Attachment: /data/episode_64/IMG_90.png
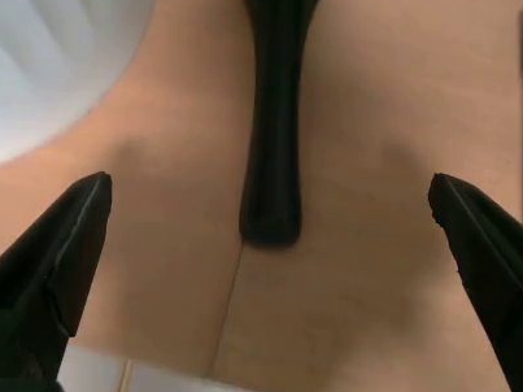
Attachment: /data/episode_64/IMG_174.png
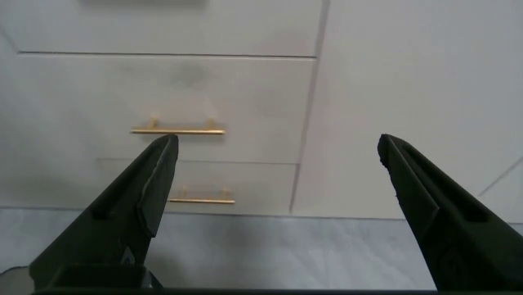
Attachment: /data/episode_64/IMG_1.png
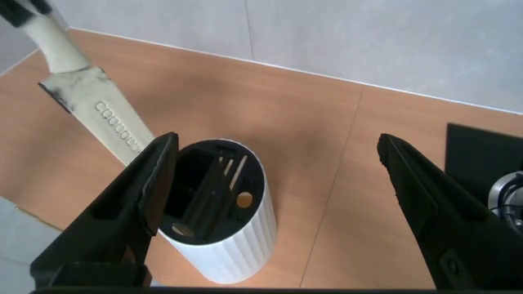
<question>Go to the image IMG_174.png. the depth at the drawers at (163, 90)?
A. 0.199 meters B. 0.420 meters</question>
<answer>B</answer>
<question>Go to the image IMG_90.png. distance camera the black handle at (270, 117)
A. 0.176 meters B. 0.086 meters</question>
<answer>A</answer>
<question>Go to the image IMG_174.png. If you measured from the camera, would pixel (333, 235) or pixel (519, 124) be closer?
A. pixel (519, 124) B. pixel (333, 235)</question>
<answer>A</answer>
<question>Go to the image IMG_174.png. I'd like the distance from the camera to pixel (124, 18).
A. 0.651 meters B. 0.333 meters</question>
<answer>B</answer>
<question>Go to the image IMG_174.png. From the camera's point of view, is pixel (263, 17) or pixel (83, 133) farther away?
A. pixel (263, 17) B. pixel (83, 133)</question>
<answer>B</answer>
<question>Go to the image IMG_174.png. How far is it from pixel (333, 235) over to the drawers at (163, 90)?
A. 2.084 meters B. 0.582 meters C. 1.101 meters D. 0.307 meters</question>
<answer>B</answer>
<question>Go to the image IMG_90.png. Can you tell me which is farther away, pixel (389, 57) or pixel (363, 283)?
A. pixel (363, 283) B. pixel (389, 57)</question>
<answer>B</answer>
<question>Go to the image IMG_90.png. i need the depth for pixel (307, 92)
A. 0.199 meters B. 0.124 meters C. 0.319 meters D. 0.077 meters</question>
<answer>A</answer>
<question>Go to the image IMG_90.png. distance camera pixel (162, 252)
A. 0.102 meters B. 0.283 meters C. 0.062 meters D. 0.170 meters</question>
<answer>D</answer>
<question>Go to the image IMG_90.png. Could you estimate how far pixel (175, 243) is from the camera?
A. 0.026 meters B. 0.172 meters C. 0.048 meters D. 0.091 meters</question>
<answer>B</answer>
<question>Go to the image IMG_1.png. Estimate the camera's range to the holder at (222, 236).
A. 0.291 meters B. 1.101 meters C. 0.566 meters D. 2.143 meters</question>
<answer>A</answer>
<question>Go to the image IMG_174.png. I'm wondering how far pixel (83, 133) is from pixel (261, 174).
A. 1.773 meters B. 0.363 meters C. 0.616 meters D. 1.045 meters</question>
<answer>B</answer>
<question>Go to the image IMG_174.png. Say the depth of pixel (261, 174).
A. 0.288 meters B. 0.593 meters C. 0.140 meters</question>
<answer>B</answer>
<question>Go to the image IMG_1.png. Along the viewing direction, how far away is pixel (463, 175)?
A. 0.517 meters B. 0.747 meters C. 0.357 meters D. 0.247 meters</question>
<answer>A</answer>
